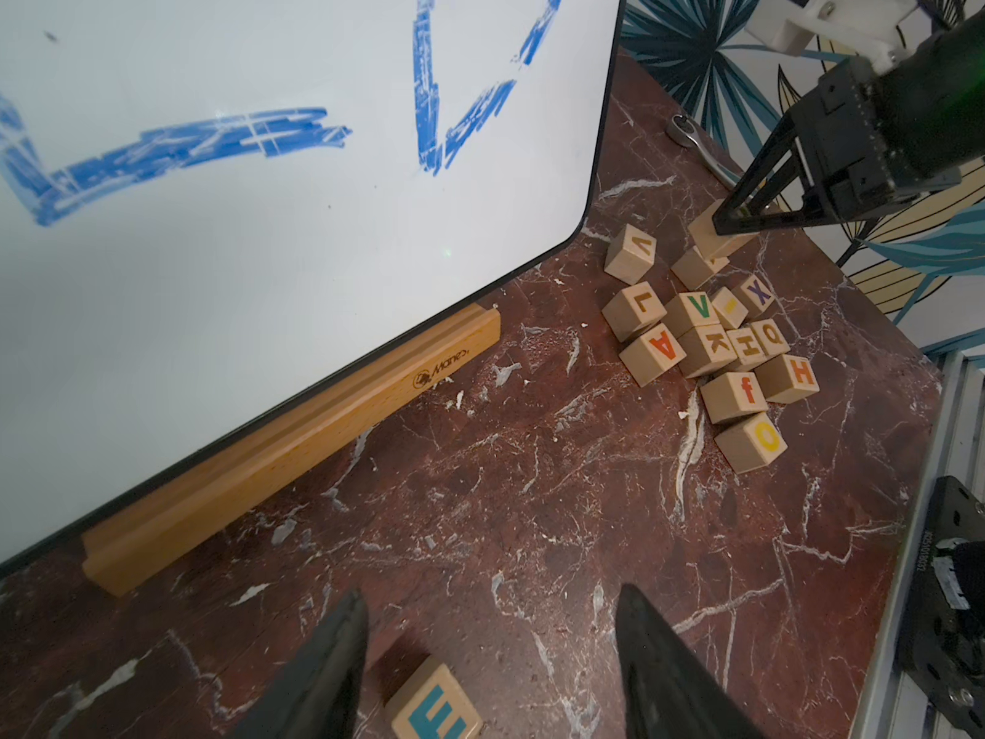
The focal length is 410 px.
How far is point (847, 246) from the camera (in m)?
0.540
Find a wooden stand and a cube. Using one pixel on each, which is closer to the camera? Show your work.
Wooden stand: pixel (156, 529), depth: about 14.6 cm
Cube: pixel (751, 444), depth: about 30.1 cm
Comparison: 14.6 < 30.1
Closer: wooden stand
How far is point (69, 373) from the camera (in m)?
0.123
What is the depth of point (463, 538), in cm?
23.6
